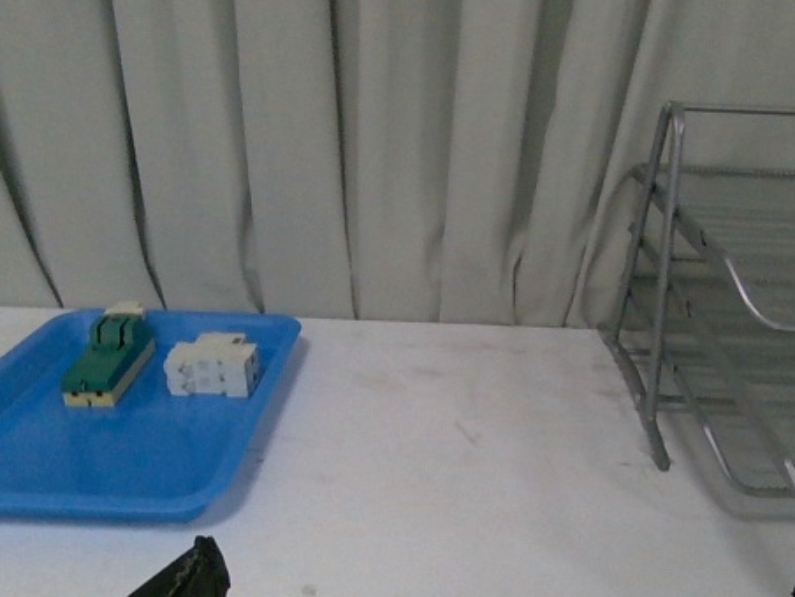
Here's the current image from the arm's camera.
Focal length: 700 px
Prompt: Please check if the white blocky component near 211,367's width goes beyond 0.05 meters. Return JSON.
Response: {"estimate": true}

Prompt: How far apart are the green-and-cream component near 108,360 and the white blocky component near 211,367 in real space, point to point in m? Return JSON.
Response: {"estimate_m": 0.103}

